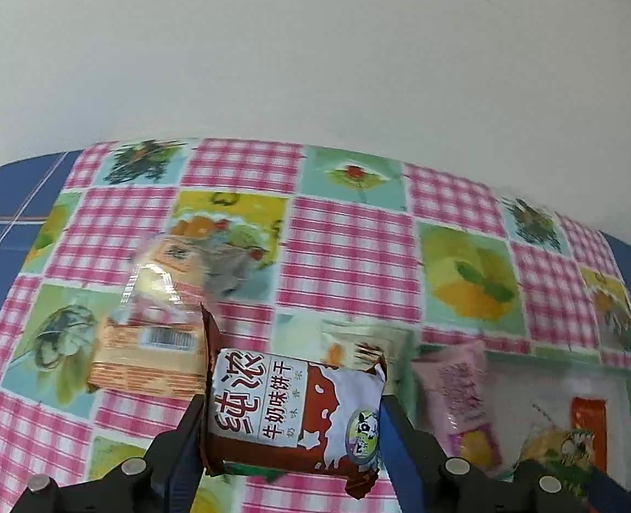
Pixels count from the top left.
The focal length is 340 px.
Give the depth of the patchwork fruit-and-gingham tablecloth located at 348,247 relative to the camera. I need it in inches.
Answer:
Approximately 12.1 in.
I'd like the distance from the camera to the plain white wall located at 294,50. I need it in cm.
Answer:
Approximately 31.1 cm.
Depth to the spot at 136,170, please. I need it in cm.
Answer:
Approximately 34.5 cm.
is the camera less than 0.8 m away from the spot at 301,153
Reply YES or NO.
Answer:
YES.
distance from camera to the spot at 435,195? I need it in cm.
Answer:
Approximately 36.7 cm.
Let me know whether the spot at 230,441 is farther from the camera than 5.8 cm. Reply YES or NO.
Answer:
YES.
